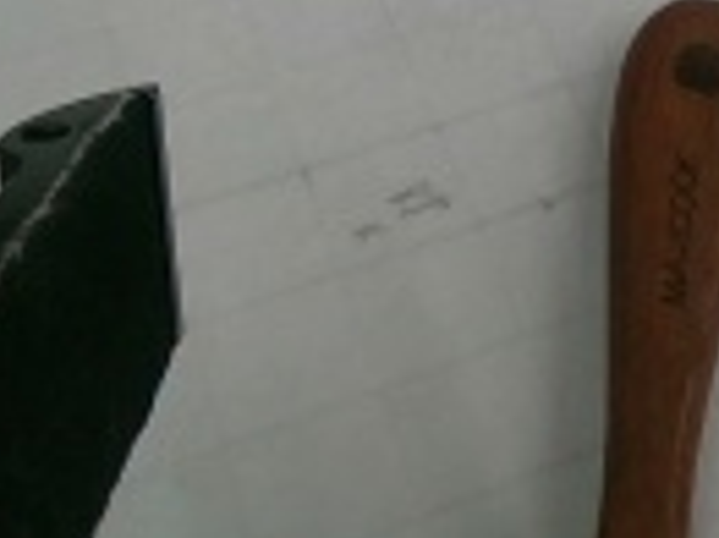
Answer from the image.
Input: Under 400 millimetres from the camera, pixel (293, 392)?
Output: yes
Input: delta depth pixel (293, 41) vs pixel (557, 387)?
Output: roughly 29 millimetres
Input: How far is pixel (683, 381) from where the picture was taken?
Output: roughly 166 millimetres
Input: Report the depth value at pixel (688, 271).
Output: roughly 171 millimetres
